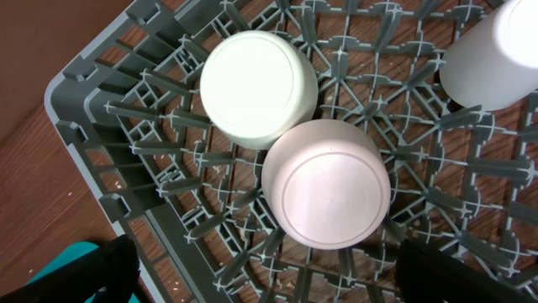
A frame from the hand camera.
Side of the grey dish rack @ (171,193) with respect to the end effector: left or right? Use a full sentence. To center on the grey dish rack, the arm must translate left.
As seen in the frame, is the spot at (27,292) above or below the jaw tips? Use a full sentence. In the frame, the spot at (27,292) is below the jaw tips.
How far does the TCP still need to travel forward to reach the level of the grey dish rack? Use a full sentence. Along where the gripper points, the separation between its tips and the grey dish rack is 167 mm.
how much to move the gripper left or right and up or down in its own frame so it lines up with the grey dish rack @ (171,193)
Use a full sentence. Aligning the claw with the grey dish rack @ (171,193) in the gripper frame takes 101 mm to the left and 87 mm down.
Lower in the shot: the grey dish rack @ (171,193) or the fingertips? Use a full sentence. The fingertips are lower in the shot.
